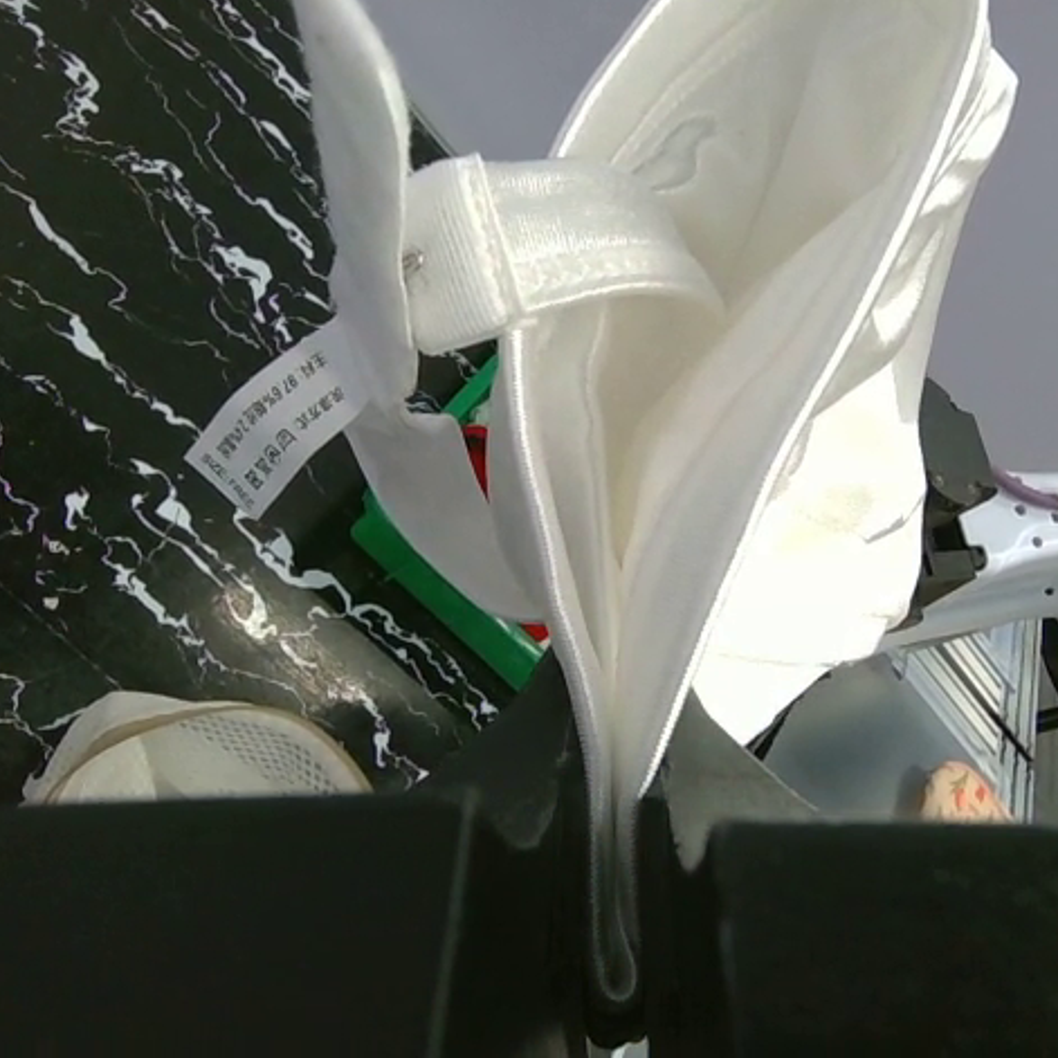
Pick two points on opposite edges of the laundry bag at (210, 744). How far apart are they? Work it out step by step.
Real size ≈ 12.1 cm
Opposite edges: (58, 748), (334, 741)
Size in pixels = √((334 - 58)² + (748 - 741)²) = 276 px
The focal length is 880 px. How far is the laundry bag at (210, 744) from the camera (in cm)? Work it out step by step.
Distance = focal length × real size / size in pixels = 880 × 12.1 / 276 = 38.6 cm
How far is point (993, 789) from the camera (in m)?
1.013
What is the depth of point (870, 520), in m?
0.180
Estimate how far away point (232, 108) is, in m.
0.618
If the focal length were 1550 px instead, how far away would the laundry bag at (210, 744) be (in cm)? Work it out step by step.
Distance = focal length × real size / size in pixels = 1550 × 12.1 / 276 = 68.0 cm
